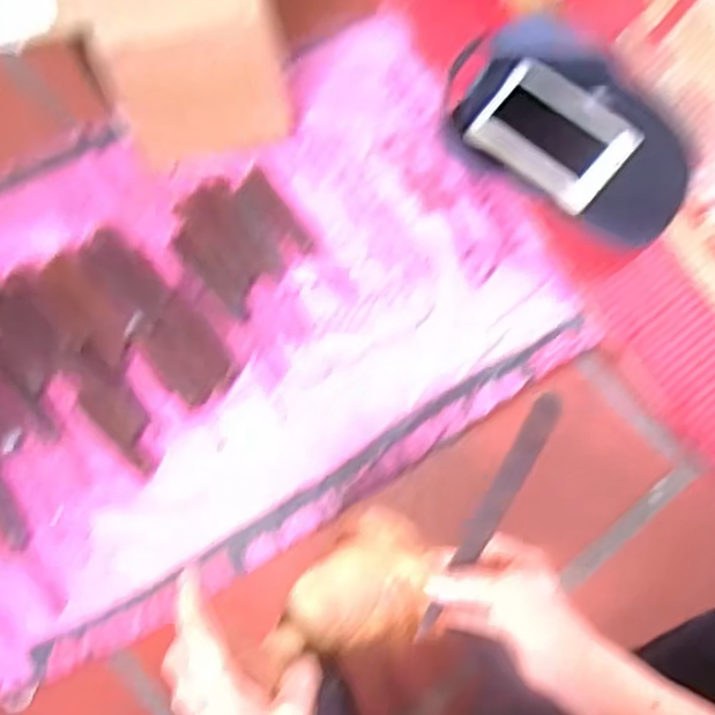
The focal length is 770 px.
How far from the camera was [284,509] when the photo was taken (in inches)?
28.09

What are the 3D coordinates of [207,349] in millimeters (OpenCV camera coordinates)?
(-139, 2, 788)

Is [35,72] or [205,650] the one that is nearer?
[205,650]

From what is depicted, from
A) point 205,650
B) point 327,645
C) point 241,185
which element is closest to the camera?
point 205,650

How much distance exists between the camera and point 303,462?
0.73 m

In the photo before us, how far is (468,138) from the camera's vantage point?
2.783ft

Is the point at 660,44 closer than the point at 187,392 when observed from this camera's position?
No

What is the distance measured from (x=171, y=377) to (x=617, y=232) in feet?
1.52

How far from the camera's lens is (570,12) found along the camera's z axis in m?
0.93

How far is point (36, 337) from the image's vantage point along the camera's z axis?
0.80 metres

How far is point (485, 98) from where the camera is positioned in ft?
2.78

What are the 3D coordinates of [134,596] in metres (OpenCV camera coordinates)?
(-0.198, 0.221, 0.696)

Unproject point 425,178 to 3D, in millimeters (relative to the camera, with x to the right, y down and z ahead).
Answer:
(77, -172, 848)

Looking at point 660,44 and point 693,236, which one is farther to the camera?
point 660,44

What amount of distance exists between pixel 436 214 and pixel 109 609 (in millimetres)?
497

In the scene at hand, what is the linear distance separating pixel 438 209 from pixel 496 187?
65mm

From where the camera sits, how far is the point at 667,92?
88.2cm

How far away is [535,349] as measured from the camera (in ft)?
2.48

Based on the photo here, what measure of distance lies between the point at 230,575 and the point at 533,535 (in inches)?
11.21

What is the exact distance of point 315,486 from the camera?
71.9 centimetres

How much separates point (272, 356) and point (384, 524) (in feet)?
0.87

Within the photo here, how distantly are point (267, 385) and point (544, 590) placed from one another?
377mm

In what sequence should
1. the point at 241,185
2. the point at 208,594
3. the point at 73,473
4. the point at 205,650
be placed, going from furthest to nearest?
the point at 241,185
the point at 73,473
the point at 208,594
the point at 205,650
